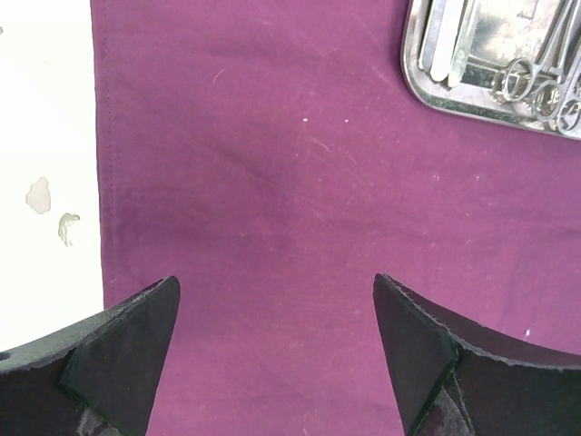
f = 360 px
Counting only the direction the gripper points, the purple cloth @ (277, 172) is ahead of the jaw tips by 86 mm.
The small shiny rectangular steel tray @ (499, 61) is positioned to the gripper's right.
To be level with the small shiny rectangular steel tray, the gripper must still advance 157 mm.
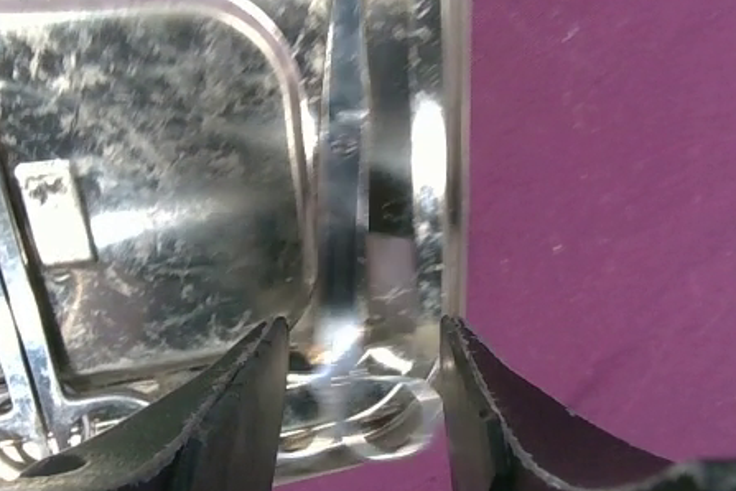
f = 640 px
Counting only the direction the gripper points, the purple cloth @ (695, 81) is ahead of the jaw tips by 65 mm.
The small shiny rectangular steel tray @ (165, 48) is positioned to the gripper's left.
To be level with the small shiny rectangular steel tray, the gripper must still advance 37 mm.
